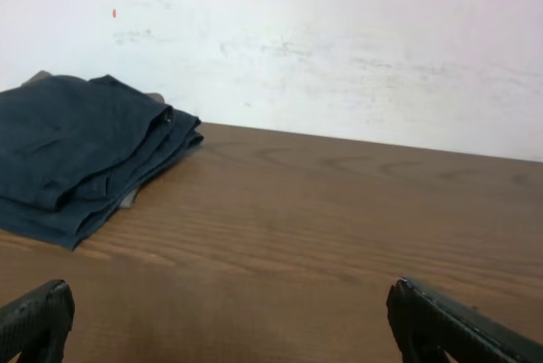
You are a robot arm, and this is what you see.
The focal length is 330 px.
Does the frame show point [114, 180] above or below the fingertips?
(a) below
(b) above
(b) above

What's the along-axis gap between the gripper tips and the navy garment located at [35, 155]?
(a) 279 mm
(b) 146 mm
(a) 279 mm

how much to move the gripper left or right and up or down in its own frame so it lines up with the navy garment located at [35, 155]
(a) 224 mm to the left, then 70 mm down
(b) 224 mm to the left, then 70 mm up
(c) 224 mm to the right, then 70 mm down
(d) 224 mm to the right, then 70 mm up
(a) 224 mm to the left, then 70 mm down

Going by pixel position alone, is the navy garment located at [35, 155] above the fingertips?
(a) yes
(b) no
(a) yes

